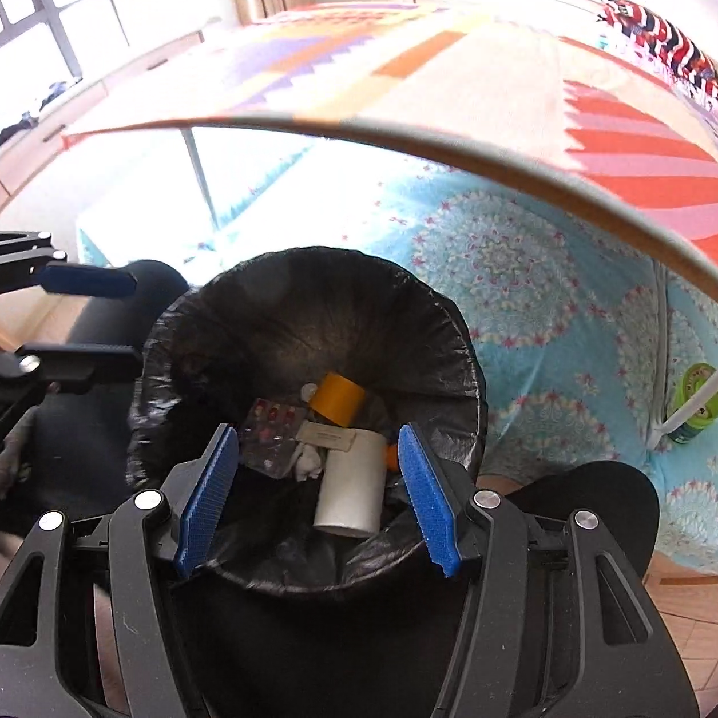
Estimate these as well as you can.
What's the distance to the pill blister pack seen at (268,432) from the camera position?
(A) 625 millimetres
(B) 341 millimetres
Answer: (B)
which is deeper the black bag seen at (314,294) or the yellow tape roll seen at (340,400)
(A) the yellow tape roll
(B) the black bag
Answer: (A)
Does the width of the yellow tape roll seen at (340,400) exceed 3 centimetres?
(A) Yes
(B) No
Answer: (A)
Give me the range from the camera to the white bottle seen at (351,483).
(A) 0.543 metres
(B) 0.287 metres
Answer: (B)
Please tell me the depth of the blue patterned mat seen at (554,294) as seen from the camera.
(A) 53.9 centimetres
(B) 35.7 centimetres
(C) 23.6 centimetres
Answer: (B)
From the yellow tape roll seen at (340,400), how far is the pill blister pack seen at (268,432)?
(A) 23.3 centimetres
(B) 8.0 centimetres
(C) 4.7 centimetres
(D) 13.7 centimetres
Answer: (B)
